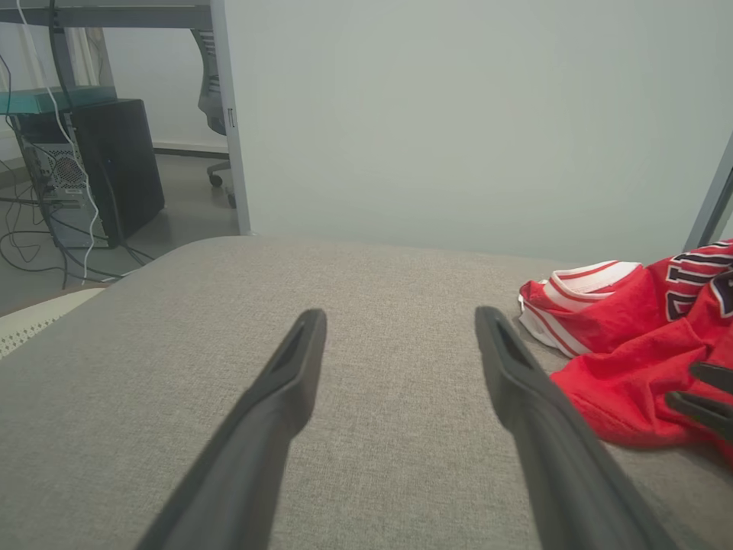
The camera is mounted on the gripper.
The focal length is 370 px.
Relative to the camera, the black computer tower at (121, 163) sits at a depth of 147 centimetres.
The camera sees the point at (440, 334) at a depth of 32 centimetres.
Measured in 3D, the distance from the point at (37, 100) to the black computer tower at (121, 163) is 45 centimetres.
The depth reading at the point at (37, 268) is 137 centimetres.
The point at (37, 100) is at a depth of 103 centimetres.
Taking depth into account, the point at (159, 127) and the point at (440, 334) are 322 centimetres apart.
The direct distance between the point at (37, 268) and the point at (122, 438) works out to 150 centimetres.
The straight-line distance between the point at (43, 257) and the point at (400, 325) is 164 centimetres.
